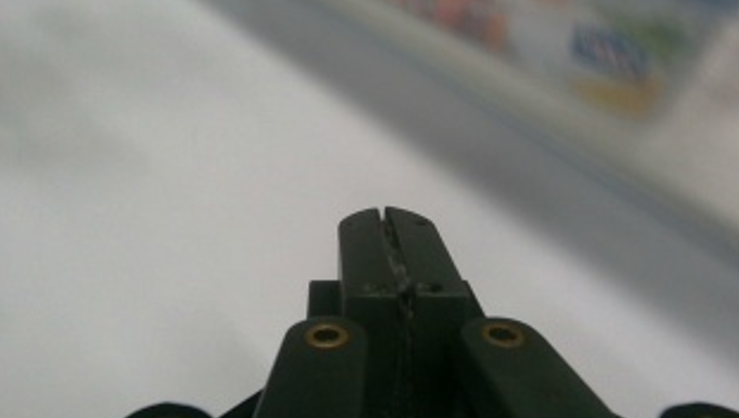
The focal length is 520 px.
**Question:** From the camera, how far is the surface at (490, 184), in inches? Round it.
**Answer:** ~9 in.

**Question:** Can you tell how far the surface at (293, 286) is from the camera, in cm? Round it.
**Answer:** ~20 cm.

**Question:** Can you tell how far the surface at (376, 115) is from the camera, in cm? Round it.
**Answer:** ~25 cm.

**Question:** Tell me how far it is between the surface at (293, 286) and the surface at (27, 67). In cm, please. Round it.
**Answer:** ~21 cm.

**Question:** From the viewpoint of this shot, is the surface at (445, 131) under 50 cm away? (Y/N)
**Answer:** Y.

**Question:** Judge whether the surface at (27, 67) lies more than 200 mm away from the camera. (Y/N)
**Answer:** Y.

